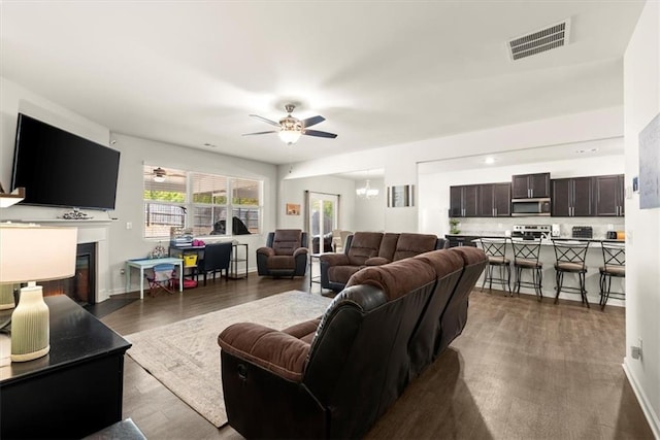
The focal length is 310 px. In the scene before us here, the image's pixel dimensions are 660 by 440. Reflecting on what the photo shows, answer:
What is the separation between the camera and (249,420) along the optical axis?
5.42 feet

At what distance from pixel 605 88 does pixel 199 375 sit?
15.9 feet

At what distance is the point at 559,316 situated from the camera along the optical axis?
3.99 meters

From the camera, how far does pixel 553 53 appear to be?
103 inches

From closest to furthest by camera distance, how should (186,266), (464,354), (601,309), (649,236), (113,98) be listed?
(649,236), (464,354), (113,98), (601,309), (186,266)

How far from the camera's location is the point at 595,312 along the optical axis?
416cm

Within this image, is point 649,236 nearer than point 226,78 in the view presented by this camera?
Yes

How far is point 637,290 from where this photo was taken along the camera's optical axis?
2268mm

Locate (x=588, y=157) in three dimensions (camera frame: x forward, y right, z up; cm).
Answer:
(648, 541, 132)

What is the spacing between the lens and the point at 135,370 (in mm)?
2545

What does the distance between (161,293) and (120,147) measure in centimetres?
251

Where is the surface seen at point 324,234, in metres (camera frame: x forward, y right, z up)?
(9.93, -0.18, -0.46)

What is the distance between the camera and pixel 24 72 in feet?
9.98

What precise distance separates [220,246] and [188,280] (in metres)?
0.84

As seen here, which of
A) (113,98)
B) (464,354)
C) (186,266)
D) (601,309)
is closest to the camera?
(464,354)

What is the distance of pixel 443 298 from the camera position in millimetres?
2135

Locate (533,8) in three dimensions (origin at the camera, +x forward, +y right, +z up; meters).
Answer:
(2.09, 1.38, 1.43)

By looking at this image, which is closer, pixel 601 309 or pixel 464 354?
pixel 464 354

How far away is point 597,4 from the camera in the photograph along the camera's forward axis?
205cm

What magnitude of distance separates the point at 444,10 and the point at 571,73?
5.86 feet

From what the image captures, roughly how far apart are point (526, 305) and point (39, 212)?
6.46 meters

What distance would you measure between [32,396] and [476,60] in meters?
3.56

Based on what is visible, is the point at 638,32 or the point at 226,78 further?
the point at 226,78
